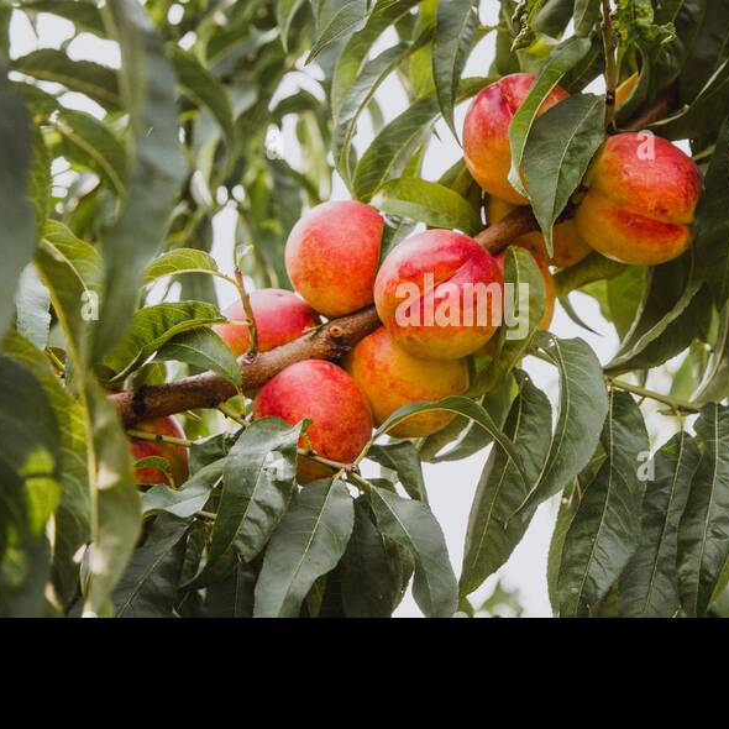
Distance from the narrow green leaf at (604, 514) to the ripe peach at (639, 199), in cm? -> Roughly 15 cm.
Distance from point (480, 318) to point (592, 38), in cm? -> Roughly 15 cm.
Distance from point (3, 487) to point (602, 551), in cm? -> Roughly 28 cm.
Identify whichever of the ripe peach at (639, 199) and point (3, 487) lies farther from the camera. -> Probably the ripe peach at (639, 199).
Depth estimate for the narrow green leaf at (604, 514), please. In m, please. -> About 0.74 m from the camera.
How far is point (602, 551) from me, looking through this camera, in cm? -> Estimated at 73 cm.
